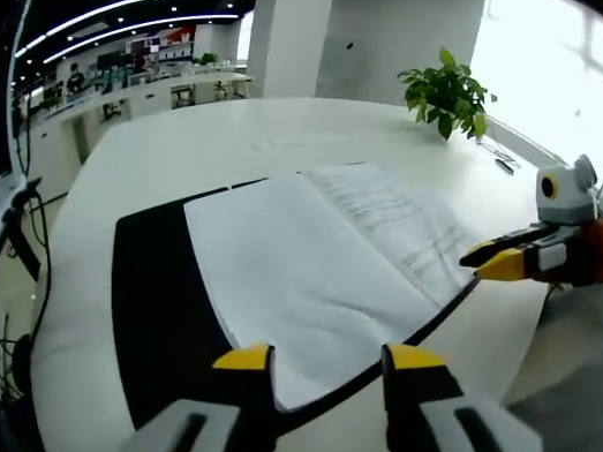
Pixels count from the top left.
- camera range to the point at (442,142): 79cm
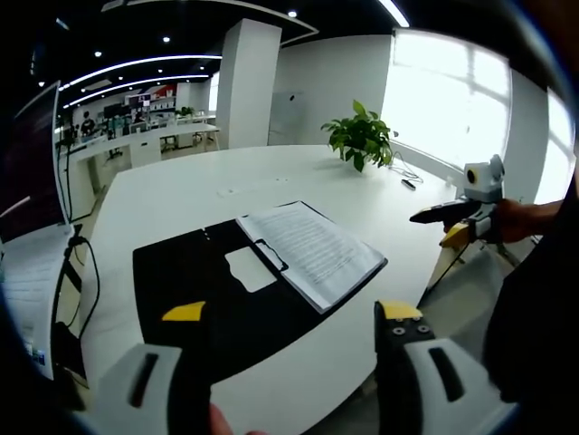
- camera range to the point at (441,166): 174cm
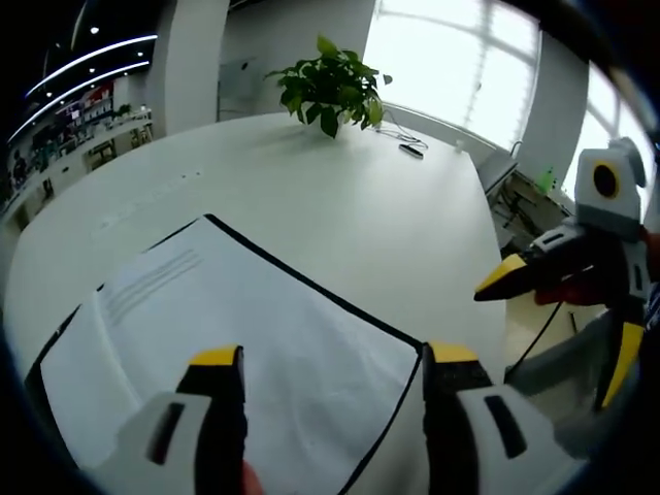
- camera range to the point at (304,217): 31cm
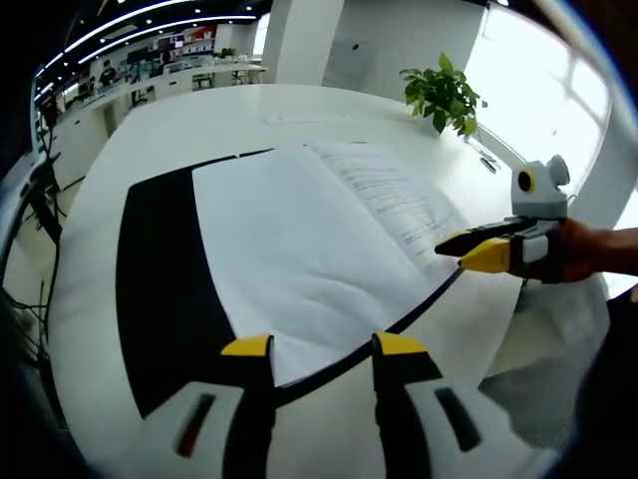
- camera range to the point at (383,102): 99cm
